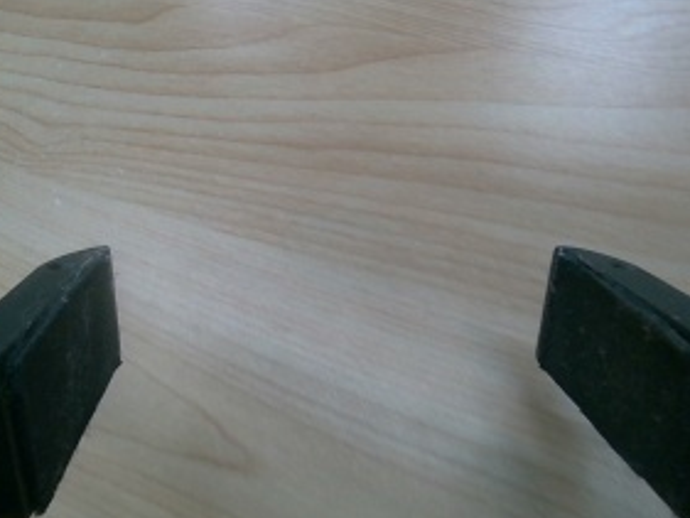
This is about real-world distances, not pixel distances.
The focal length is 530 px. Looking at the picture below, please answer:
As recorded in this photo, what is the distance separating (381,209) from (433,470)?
62 millimetres

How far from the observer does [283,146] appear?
0.491 ft

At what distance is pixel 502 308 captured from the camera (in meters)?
0.121

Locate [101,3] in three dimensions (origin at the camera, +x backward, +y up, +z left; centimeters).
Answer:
(-19.3, 9.9, 9.3)

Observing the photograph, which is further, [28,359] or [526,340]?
[526,340]

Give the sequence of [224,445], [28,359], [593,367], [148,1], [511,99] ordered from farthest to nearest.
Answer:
1. [148,1]
2. [511,99]
3. [224,445]
4. [593,367]
5. [28,359]

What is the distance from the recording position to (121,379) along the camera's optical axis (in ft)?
0.386

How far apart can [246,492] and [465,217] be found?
80 millimetres

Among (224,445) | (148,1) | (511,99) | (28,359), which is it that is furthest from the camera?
(148,1)

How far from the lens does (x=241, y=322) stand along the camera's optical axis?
0.123 metres

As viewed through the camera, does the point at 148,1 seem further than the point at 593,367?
Yes

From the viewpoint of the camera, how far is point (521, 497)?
4.03 inches

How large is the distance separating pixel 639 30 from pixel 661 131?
3.9 cm

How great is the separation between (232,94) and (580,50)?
4.05 inches

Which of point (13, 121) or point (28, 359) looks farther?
point (13, 121)

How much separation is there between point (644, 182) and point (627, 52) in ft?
0.152

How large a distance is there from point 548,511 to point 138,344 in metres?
0.091

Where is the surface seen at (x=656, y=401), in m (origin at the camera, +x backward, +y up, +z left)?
(-0.075, -0.019, -0.041)

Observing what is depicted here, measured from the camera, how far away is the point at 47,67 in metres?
0.177

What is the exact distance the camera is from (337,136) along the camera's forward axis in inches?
5.91

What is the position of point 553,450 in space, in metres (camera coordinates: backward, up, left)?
(-0.106, -0.036, -0.039)

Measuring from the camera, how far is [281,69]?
0.166 meters

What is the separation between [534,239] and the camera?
0.130 metres
